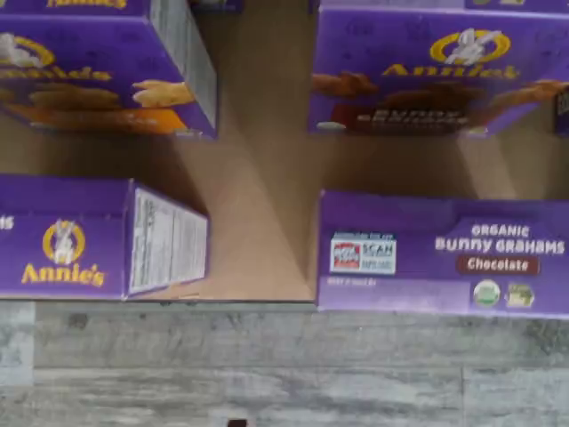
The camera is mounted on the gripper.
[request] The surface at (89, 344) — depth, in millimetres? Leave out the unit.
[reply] 469
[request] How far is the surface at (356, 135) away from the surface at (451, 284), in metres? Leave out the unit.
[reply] 0.225
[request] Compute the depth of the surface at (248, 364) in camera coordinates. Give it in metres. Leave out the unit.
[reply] 0.467
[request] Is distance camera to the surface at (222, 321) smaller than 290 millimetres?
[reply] no
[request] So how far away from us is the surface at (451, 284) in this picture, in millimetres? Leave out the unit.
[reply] 202
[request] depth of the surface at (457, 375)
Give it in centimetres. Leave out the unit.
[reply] 46.5
